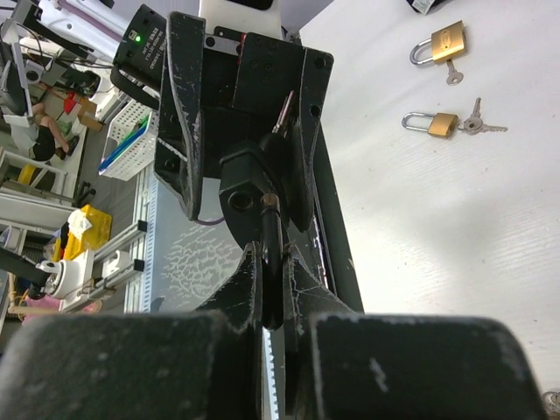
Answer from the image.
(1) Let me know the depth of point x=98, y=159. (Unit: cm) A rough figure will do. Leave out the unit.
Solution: 397
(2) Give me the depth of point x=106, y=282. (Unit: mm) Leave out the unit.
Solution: 900
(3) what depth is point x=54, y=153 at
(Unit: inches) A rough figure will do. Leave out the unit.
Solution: 177
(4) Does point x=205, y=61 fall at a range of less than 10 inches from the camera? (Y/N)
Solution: Y
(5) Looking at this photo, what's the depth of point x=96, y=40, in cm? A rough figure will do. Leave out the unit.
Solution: 38
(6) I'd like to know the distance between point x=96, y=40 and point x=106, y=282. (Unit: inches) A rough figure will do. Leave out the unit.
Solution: 27
